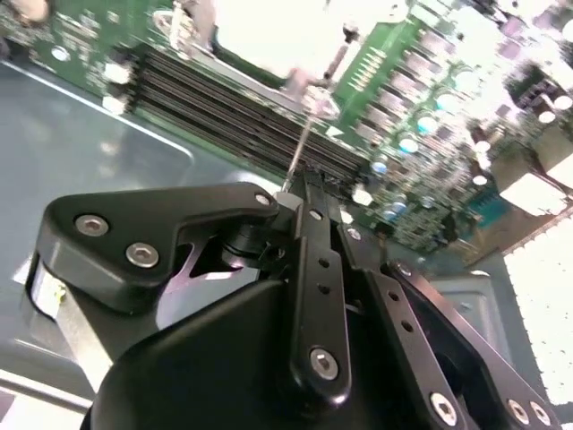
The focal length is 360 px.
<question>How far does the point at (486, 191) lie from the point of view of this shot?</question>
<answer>Roughly 8.0 in</answer>
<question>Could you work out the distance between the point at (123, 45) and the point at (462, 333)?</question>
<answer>Roughly 8.0 in</answer>
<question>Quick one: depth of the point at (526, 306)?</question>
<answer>Roughly 6.5 in</answer>
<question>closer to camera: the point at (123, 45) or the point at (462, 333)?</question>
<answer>The point at (462, 333)</answer>
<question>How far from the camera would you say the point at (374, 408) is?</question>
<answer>Roughly 2.6 in</answer>
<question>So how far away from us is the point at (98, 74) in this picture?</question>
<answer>Roughly 8.0 in</answer>
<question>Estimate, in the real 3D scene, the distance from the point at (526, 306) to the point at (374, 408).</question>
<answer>Roughly 5.4 in</answer>
